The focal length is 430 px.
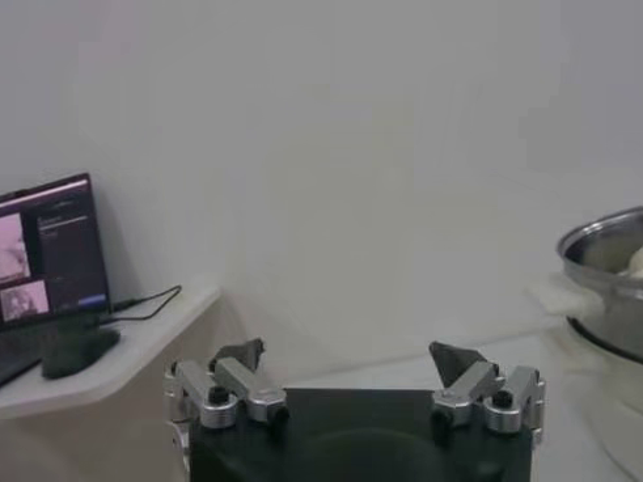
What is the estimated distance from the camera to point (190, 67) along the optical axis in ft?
2.442

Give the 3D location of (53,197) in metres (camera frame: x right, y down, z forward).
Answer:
(-0.488, -0.080, 0.792)

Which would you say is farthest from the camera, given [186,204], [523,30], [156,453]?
[156,453]

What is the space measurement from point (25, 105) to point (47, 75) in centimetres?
7.3

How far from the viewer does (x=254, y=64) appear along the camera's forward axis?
727mm

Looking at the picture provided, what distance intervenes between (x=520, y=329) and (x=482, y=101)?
38.1 centimetres

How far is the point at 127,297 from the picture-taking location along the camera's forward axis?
0.830 metres

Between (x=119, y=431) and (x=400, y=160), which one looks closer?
(x=400, y=160)

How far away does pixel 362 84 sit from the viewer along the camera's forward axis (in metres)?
0.704

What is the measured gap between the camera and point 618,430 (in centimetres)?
38.7

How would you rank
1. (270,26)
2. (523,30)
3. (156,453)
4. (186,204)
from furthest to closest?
1. (156,453)
2. (186,204)
3. (270,26)
4. (523,30)

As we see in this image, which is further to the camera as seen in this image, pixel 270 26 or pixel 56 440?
pixel 56 440

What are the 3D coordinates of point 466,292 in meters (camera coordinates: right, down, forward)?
(0.247, 0.087, 0.725)

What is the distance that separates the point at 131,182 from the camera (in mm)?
793

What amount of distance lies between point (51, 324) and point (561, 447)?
2.642ft

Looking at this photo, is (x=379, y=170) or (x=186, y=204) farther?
(x=186, y=204)

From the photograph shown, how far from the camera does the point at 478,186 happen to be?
2.289 ft

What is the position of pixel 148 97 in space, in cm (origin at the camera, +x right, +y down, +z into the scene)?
(-30.3, -25.1, 76.4)

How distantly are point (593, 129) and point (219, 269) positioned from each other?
661 millimetres

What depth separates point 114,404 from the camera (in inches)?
34.30

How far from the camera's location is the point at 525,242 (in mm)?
699

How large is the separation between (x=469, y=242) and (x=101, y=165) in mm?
669
